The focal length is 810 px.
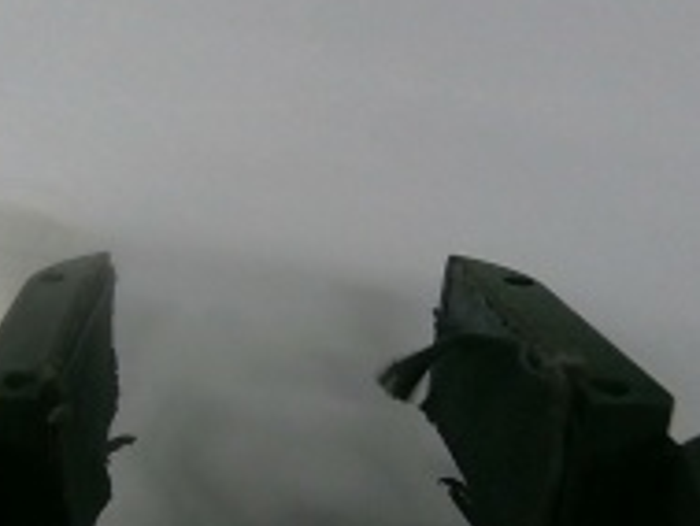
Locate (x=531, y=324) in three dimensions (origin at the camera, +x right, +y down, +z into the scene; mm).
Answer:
(18, 6, 87)

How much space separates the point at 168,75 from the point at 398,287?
64 millimetres

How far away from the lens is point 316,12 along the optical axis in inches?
6.99

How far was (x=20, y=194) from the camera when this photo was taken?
0.477 ft

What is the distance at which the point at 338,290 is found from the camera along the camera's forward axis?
0.150 meters

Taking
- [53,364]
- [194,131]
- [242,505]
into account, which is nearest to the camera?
[53,364]

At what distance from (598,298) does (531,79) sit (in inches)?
1.97

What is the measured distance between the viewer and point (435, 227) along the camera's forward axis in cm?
15.9

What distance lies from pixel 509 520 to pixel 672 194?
0.106 meters

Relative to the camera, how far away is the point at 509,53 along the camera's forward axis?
183 millimetres

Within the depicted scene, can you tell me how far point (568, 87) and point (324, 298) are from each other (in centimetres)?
7.3

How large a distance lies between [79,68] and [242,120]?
1.42 inches

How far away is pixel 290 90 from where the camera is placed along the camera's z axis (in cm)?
16.6

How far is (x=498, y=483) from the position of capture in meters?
0.088

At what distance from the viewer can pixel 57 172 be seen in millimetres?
149

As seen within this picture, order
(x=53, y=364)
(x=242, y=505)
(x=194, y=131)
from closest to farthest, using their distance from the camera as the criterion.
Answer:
(x=53, y=364) → (x=242, y=505) → (x=194, y=131)

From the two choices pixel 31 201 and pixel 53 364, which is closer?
pixel 53 364

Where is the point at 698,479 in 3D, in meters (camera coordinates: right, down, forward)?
(0.028, 0.018, 0.071)

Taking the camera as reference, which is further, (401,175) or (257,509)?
(401,175)

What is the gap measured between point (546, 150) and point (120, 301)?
0.090m

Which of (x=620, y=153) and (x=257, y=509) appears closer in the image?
(x=257, y=509)

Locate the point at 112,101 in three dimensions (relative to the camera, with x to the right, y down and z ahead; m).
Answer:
(-0.048, -0.033, 0.158)

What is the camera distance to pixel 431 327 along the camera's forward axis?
15.0 cm
